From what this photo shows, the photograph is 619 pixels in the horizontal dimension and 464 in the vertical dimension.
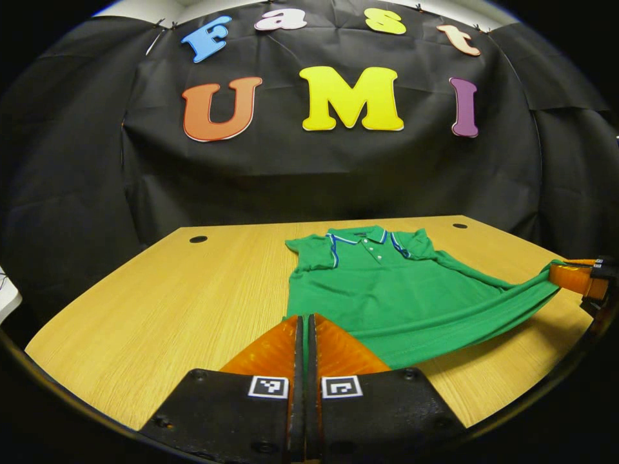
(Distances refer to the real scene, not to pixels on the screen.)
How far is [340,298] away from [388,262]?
0.485 ft

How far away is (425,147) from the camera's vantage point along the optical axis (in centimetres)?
62.8

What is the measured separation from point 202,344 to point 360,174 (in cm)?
69.6

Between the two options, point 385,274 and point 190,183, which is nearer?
point 385,274

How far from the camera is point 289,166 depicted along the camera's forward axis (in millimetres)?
673

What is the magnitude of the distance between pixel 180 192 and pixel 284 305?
68.6cm

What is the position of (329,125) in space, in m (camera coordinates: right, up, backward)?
(0.070, 0.417, -0.627)

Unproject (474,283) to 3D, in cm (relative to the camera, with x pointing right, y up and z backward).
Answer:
(28.7, -10.0, -26.2)

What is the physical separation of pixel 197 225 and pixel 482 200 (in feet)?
3.825

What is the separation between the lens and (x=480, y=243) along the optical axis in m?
0.406

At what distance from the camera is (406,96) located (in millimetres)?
570

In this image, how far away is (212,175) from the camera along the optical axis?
0.670 metres

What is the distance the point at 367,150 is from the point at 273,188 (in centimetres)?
36.3

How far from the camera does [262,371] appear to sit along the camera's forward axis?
0.227 feet

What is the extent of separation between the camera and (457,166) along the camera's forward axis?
617 millimetres

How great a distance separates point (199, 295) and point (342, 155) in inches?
24.92

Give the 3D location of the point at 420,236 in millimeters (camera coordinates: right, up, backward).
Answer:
(267, -10, -448)

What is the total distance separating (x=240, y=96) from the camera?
1.890 feet

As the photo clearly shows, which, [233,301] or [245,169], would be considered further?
[245,169]

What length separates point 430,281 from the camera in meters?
0.298
